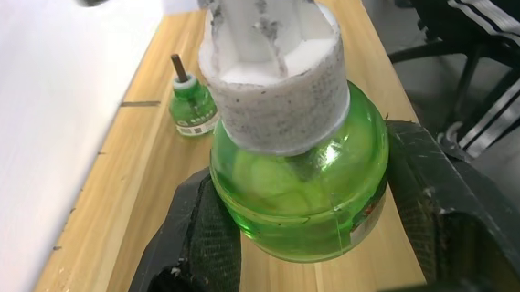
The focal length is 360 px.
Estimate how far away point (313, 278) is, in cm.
22.6
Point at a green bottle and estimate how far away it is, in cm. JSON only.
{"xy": [329, 220], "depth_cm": 7.6}
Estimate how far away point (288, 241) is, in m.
0.081
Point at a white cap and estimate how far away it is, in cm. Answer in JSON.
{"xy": [270, 57], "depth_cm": 6.1}
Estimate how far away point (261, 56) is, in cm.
6.1
